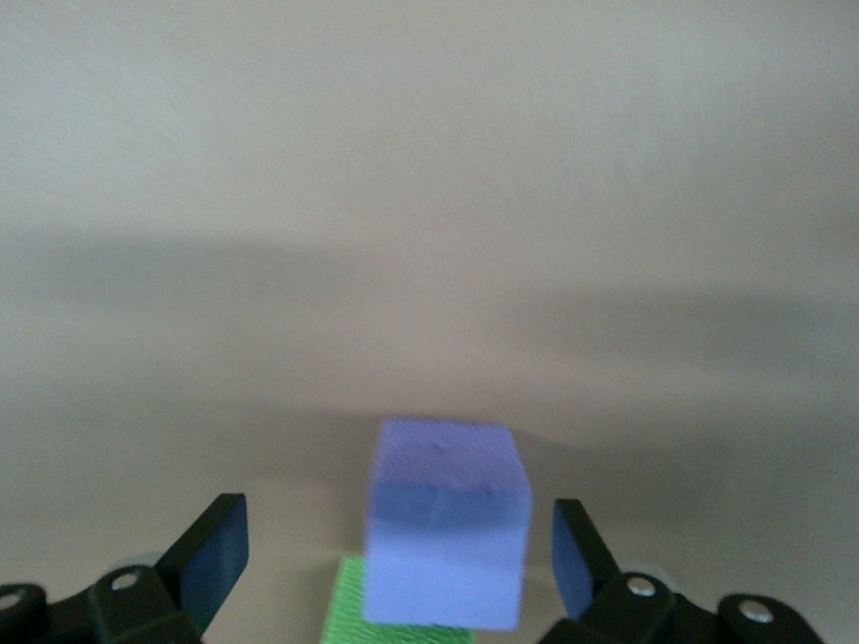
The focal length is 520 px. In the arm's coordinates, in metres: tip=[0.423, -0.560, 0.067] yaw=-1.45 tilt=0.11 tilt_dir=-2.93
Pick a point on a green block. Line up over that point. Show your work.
Green block: pixel (350, 612)
Spot straight below the gripper: (404, 491)
Error right in the image ≈ -0.029 m
Error up in the image ≈ -0.078 m
Image right, in the arm's axes = (cos(yaw), sin(yaw)) = (cos(-1.45), sin(-1.45)) = (0.121, -0.993)
Image up, in the arm's axes = (-sin(yaw), cos(yaw)) = (0.993, 0.121)
Move = error right * image right + error up * image up = -0.029 * (0.121, -0.993) + (-0.078) * (0.993, 0.121) = (-0.081, 0.019) m
Target = tip + move = (0.423, -0.560) + (-0.081, 0.019) = (0.342, -0.541) m
Length of the move = sqrt((-0.081)^2 + 0.019^2) = 0.083 m
Lined up already (within 0.02 m)? 0.083 >= 0.02, so no
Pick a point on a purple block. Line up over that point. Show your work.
Purple block: pixel (443, 537)
Spot straight below the gripper: (404, 491)
Error right in the image ≈ 0.013 m
Error up in the image ≈ -0.018 m
Image right, in the arm's axes = (cos(yaw), sin(yaw)) = (cos(-1.45), sin(-1.45)) = (0.121, -0.993)
Image up, in the arm's axes = (-sin(yaw), cos(yaw)) = (0.993, 0.121)
Move = error right * image right + error up * image up = 0.013 * (0.121, -0.993) + (-0.018) * (0.993, 0.121) = (-0.016, -0.015) m
Target = tip + move = (0.423, -0.560) + (-0.016, -0.015) = (0.407, -0.575) m
Length of the move = sqrt((-0.016)^2 + (-0.015)^2) = 0.022 m
Lined up already (within 0.02 m)? 0.022 >= 0.02, so no
